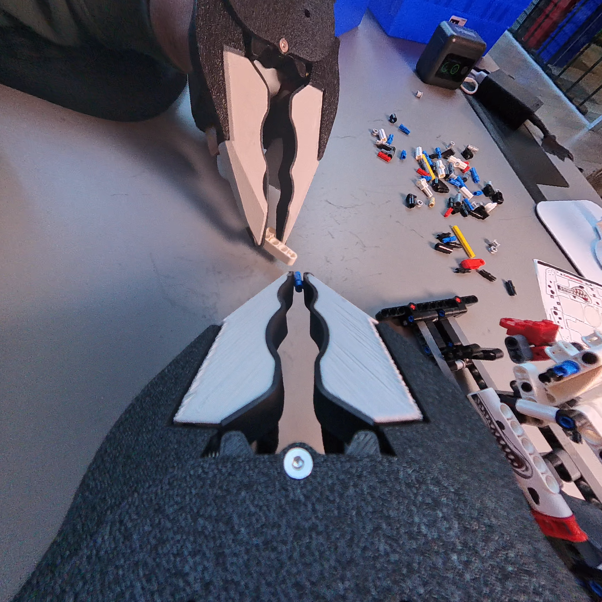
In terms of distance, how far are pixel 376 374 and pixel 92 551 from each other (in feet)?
0.225

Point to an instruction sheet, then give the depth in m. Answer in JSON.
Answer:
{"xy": [570, 299], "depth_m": 0.273}

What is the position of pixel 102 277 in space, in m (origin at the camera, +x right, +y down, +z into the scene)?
(-0.125, -0.014, 0.159)

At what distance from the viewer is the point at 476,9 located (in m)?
0.443

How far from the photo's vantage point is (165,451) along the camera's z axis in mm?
57

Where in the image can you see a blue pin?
(297, 281)

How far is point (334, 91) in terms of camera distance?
0.560ft

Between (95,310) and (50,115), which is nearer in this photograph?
(95,310)

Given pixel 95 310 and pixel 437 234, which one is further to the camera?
pixel 437 234

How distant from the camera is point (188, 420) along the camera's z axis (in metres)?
0.064

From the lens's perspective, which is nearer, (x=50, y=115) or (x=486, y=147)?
(x=50, y=115)

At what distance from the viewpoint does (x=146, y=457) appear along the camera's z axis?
0.056m

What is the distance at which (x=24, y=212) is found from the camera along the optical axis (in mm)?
162

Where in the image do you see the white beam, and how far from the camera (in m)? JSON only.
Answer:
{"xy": [282, 249], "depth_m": 0.185}

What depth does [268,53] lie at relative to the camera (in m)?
0.148

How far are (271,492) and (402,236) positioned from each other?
24.7 centimetres

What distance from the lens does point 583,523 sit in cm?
12.8

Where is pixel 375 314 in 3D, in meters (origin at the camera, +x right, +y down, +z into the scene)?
(0.060, 0.011, 0.203)

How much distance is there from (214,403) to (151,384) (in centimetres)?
2.1

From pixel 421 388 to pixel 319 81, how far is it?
191 mm
